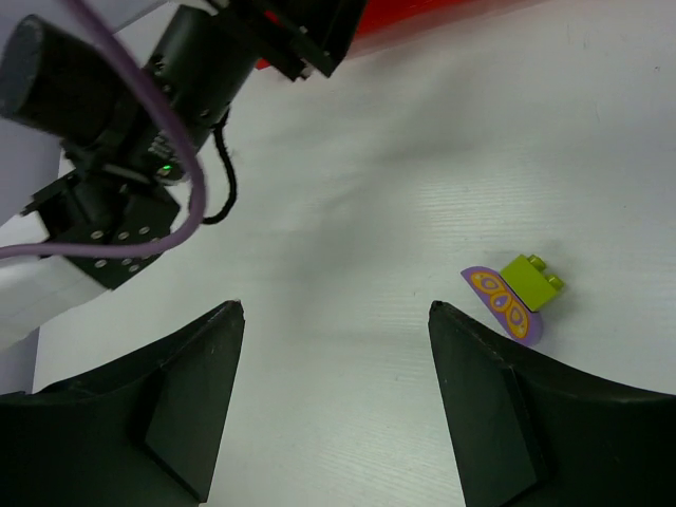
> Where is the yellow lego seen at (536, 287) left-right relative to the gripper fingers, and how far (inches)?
4.8 inches right
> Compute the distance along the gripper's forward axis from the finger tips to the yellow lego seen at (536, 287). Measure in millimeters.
about 69 millimeters
